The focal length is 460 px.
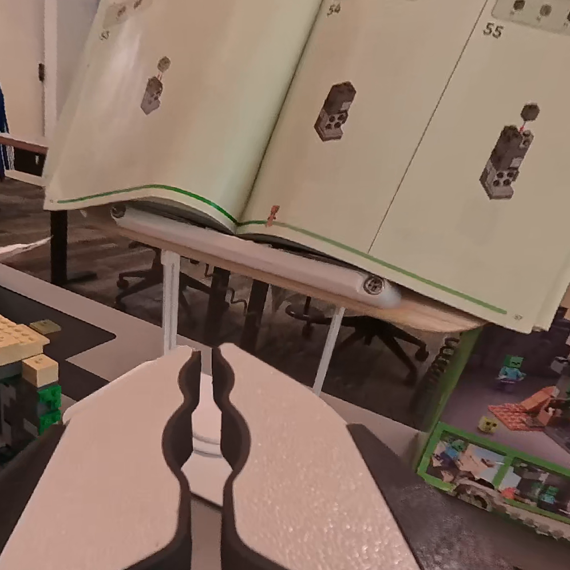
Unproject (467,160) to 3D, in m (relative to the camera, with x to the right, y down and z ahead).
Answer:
(0.096, -0.063, 0.296)

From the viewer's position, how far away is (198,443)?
35.0 cm

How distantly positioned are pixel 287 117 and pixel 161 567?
305mm

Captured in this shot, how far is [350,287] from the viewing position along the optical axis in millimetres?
287

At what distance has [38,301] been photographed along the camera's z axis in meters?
0.567

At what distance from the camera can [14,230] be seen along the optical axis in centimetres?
339.5

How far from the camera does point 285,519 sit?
0.229 feet

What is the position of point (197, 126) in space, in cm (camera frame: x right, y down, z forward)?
(-5.8, -9.6, 31.0)

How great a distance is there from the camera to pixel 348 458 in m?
0.085

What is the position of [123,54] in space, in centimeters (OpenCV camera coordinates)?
(-12.4, -16.6, 36.9)

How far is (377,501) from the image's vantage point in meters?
0.076

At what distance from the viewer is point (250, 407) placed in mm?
98

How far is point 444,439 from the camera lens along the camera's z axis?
38.0 cm
